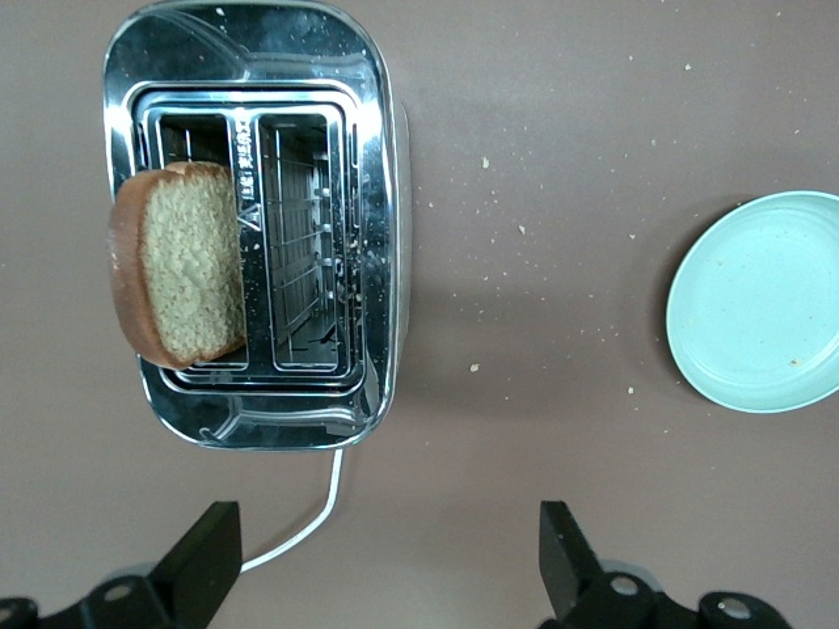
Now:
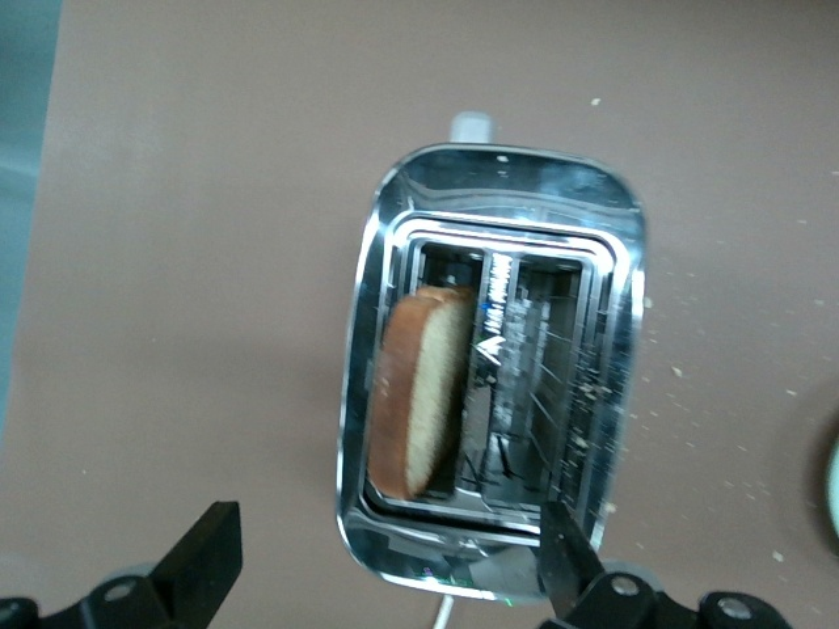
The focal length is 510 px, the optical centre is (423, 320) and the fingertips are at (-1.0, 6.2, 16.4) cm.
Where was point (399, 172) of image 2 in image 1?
[119, 41]
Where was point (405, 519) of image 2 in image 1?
[208, 390]
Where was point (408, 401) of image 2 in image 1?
[141, 272]
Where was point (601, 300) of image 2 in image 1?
[350, 153]
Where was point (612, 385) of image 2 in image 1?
[374, 238]
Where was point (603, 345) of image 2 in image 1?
[358, 198]
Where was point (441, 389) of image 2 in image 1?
[209, 263]
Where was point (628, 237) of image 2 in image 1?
[361, 82]
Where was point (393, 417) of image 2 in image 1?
[127, 288]
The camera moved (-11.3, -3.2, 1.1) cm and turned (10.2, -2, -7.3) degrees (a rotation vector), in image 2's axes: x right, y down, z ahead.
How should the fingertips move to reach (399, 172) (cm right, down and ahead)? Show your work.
Match in image 1: (119, 41)
Lens distortion: small
With the camera's turn undone = (119, 41) rotated by (-10.2, 2, 7.3) degrees = (194, 122)
Parallax in x = 194 - 399 = -205 px
Pixels from centre = 194 - 423 = -229 px
Depth = (focal length · move right - pixels from centre · move ahead) / parallax = (510 · (-11.3) - (-229) · 1.1) / (-205) = (-5763 - (-251.9)) / (-205) = -5511.1 / (-205) = 26.9 cm
Right of the camera = (x - centre x) · depth / focal length = (399 - 423) · 26.9 / 510 = -1.3 cm
Down from the camera = (y - centre y) · depth / focal length = (172 - 320) · 26.9 / 510 = -7.8 cm
Offset = (right, down, depth) - fingertips = (-1.3, -7.8, 26.9) - (-1.0, 6.2, 16.4) = (-0.3, -14.0, 10.5) cm
Is that point where the fingertips would close? no
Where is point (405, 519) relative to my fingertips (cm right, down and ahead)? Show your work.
Match in image 1: (208, 390)
Lens distortion: small
With the camera's turn undone = (208, 390) rotated by (-10.2, 2, 7.3) degrees = (208, 456)
Parallax in x = 208 - 405 = -197 px
Pixels from centre = 208 - 423 = -215 px
Depth = (focal length · move right - pixels from centre · move ahead) / parallax = (510 · (-11.3) - (-215) · 1.1) / (-197) = (-5763 - (-236.5)) / (-197) = -5526.5 / (-197) = 28.1 cm
Right of the camera = (x - centre x) · depth / focal length = (405 - 423) · 28.1 / 510 = -1.0 cm
Down from the camera = (y - centre y) · depth / focal length = (519 - 320) · 28.1 / 510 = 11.0 cm
Offset = (right, down, depth) - fingertips = (-1.0, 11.0, 28.1) - (-1.0, 6.2, 16.4) = (0.0, 4.8, 11.7) cm
Is that point where the fingertips would close? no
